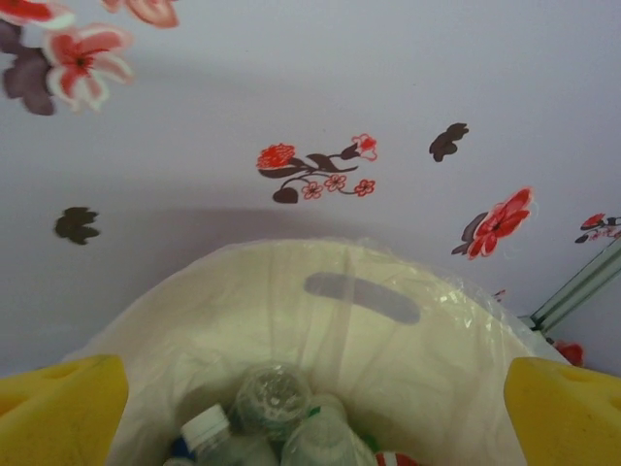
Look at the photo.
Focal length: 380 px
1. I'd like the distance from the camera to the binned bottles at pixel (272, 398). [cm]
31.6 cm
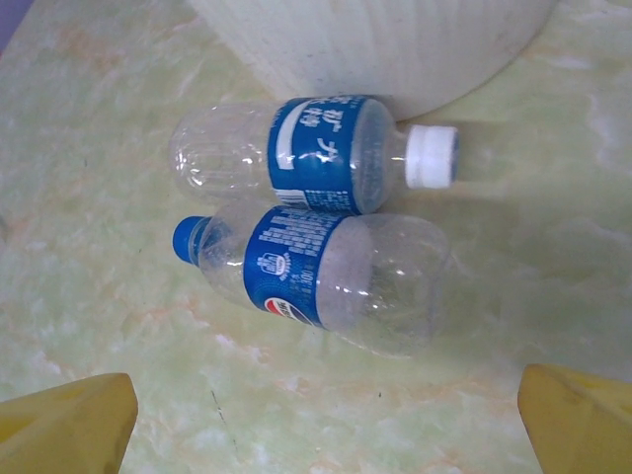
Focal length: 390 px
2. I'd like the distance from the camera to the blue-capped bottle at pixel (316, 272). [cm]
16.3 cm
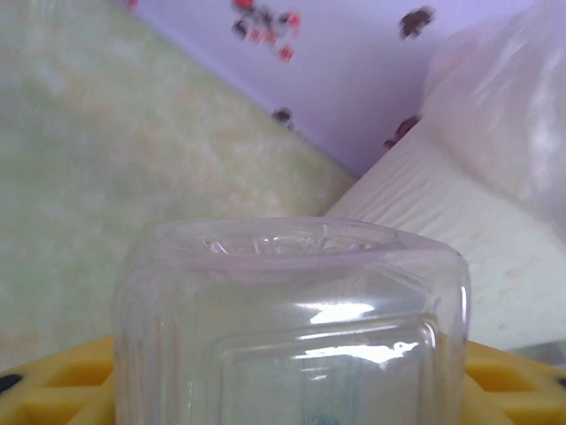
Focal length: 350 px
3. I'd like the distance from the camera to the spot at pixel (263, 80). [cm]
54.8 cm
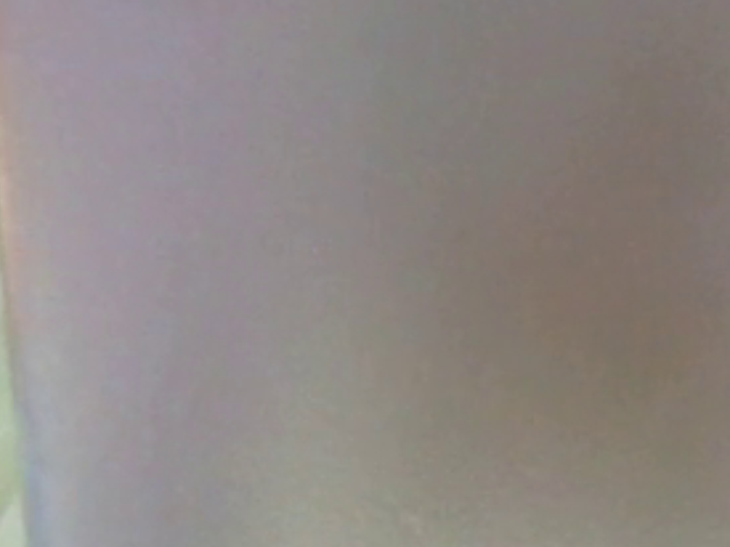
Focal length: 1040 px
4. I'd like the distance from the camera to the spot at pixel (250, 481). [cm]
5.5 cm
